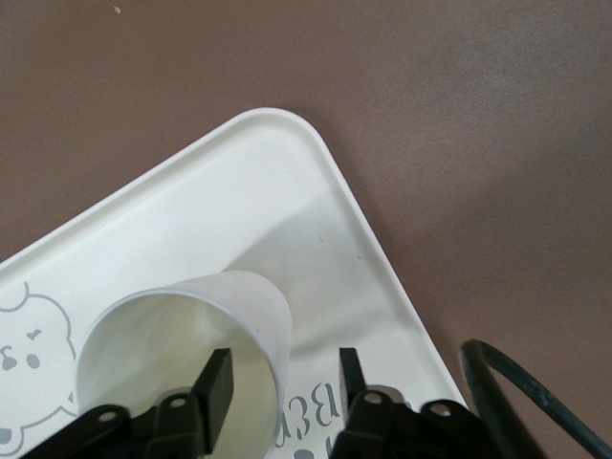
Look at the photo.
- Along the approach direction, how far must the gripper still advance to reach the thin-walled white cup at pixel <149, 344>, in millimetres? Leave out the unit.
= 9
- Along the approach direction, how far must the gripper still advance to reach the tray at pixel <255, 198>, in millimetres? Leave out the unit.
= 46
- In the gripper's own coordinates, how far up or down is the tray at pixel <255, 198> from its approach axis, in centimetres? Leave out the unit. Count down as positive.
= -7.3
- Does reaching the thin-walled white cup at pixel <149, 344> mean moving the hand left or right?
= left
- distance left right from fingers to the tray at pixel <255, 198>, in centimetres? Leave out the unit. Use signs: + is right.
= -1.7
